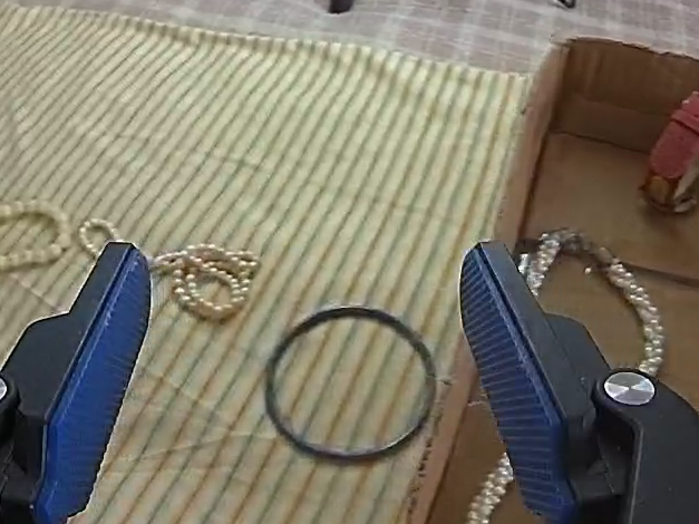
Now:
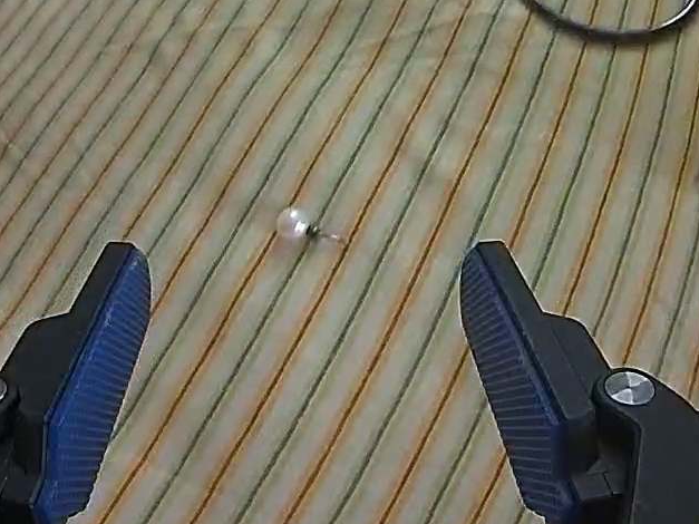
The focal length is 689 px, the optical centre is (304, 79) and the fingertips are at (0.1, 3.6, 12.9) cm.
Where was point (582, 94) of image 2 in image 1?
[309, 502]
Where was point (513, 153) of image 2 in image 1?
out of view
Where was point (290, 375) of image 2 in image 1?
out of view
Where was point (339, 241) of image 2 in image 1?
out of view
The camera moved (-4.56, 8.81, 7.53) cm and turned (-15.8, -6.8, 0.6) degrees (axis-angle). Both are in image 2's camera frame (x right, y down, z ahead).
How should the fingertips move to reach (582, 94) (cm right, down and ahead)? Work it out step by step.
In image 1: (309, 502)
Lens distortion: too large to triangulate
Depth ≈ 18.1 cm
Right of the camera ≈ 7.8 cm
Down from the camera ≈ 0.4 cm
From the fingertips = (right, down, depth) - fingertips = (7.8, 0.4, 18.1) - (0.1, 3.6, 12.9) = (7.7, -3.2, 5.2) cm
Would the fingertips close on that exact spot? no
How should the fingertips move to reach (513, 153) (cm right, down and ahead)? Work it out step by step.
In image 1: out of view, so can't triangulate
Depth ≈ 17.5 cm
Right of the camera ≈ 5.5 cm
Down from the camera ≈ 1.9 cm
From the fingertips = (right, down, depth) - fingertips = (5.5, 1.9, 17.5) - (0.1, 3.6, 12.9) = (5.4, -1.7, 4.6) cm
Would the fingertips close on that exact spot? no
